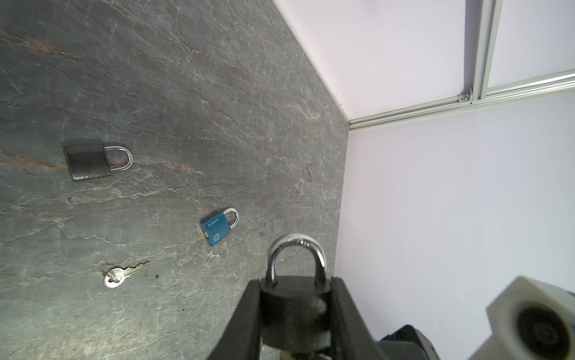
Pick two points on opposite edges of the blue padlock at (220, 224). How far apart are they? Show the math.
Actual span ≈ 3.5 cm
Edge pixels: (215, 215), (227, 235)
Span in pixels = √((227 - 215)² + (235 - 215)²) = 23 px
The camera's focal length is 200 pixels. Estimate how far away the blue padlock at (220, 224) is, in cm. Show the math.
Depth = focal length · actual span / span in pixels = 200 · 3.5 / 23 = 30.4 cm
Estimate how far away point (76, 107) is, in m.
0.201
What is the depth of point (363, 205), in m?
0.706
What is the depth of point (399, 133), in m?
0.732
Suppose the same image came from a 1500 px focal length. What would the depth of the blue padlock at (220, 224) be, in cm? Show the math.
Depth = focal length · actual span / span in pixels = 1500 · 3.5 / 23 = 228.3 cm
